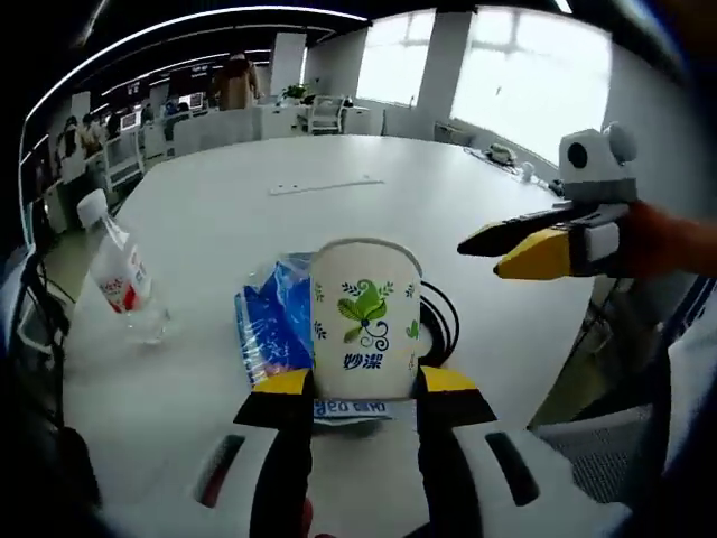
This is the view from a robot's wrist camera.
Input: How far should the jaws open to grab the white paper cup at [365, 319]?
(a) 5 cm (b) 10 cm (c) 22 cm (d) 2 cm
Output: (a)
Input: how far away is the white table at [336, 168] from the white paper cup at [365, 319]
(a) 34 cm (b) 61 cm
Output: (b)
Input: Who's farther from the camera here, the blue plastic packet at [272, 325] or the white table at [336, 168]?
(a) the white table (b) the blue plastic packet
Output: (a)
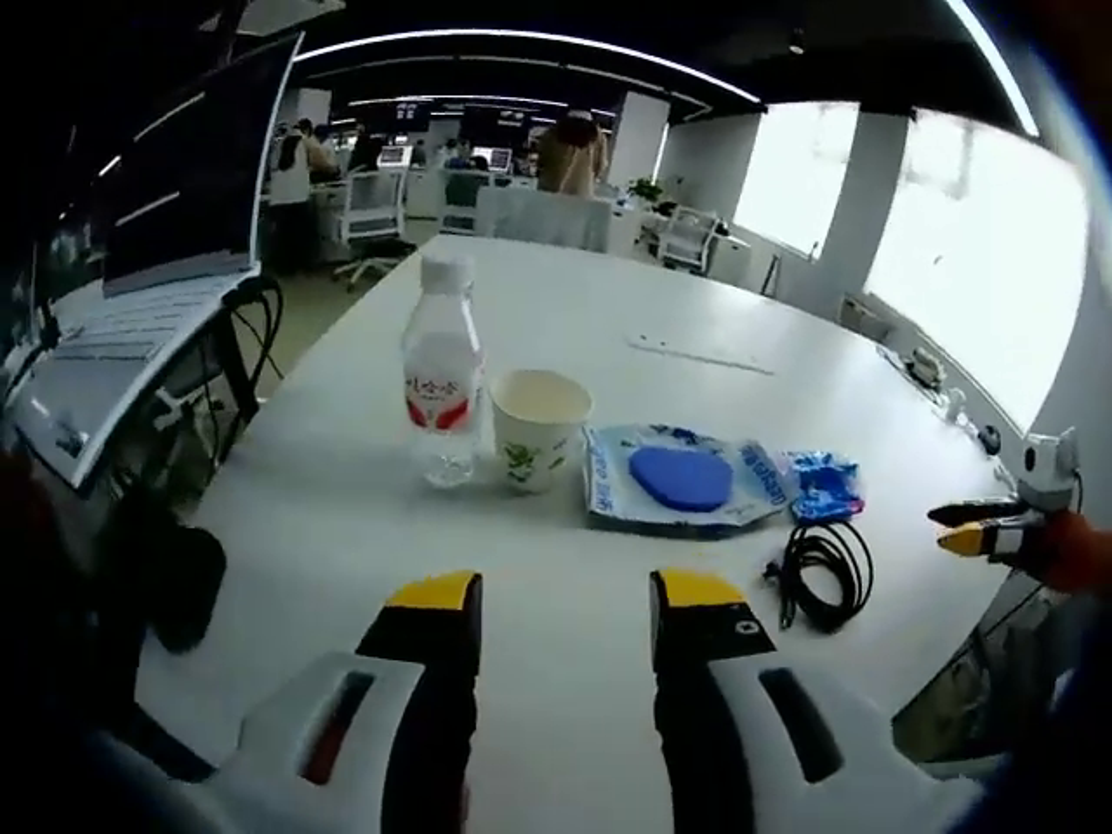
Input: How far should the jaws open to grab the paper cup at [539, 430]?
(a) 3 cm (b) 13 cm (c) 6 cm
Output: (c)
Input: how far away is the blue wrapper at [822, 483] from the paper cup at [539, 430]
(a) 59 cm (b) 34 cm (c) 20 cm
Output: (b)
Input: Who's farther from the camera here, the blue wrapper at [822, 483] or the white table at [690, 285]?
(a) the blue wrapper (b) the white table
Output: (b)
